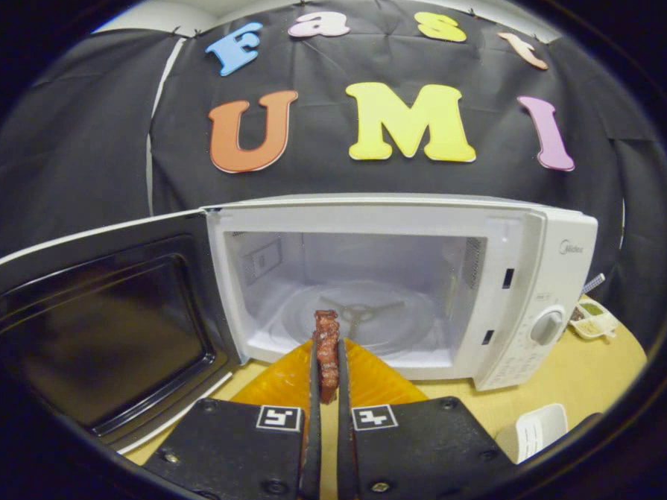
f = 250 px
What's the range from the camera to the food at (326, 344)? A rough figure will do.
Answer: 13cm.
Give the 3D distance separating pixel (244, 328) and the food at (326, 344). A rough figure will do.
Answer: 22cm.
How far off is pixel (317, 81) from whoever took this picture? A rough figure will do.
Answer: 53cm.
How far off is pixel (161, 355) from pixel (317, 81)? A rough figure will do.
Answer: 78cm.
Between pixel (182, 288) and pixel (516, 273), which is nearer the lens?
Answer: Pixel (516, 273).
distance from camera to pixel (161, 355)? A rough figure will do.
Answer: 19cm.
